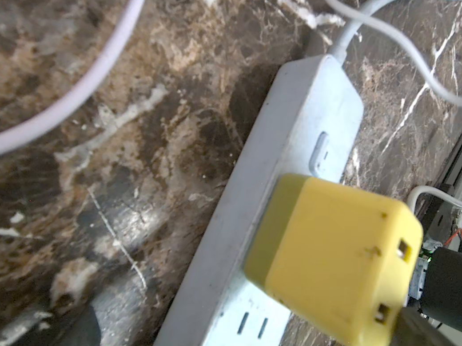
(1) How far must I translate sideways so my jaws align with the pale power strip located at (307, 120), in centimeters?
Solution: 2.8 right
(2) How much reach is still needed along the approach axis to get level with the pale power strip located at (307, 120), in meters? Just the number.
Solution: 0.055
